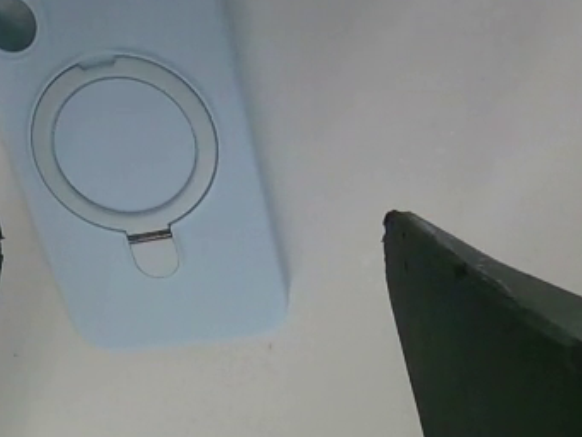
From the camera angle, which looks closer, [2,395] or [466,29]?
[466,29]

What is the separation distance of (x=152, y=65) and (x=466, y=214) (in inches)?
4.13

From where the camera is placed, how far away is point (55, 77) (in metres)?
0.189

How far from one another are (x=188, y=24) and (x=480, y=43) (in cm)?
8.0

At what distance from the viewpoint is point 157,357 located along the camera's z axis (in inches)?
9.53

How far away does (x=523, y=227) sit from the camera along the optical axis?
0.214m

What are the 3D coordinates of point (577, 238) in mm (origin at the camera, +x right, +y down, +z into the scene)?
(86, 5, 216)

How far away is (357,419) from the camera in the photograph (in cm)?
25.3

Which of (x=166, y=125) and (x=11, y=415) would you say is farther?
(x=11, y=415)

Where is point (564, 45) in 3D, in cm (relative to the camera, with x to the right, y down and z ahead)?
(7.3, -4.7, 18.7)

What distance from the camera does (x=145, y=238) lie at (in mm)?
216

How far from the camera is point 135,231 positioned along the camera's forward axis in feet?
0.706

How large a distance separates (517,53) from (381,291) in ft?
0.279

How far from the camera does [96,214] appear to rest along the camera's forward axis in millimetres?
213

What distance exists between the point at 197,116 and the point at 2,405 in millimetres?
147

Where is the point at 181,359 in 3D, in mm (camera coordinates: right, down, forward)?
(-40, 50, 242)

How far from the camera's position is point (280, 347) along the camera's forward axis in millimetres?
238

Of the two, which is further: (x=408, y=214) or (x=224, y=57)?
(x=224, y=57)

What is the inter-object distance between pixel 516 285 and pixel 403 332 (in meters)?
0.040

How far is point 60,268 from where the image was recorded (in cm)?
22.2

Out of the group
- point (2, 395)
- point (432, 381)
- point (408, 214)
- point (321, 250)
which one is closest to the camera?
point (432, 381)

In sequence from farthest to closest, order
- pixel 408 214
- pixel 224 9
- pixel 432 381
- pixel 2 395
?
pixel 2 395, pixel 224 9, pixel 408 214, pixel 432 381

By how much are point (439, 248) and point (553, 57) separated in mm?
94
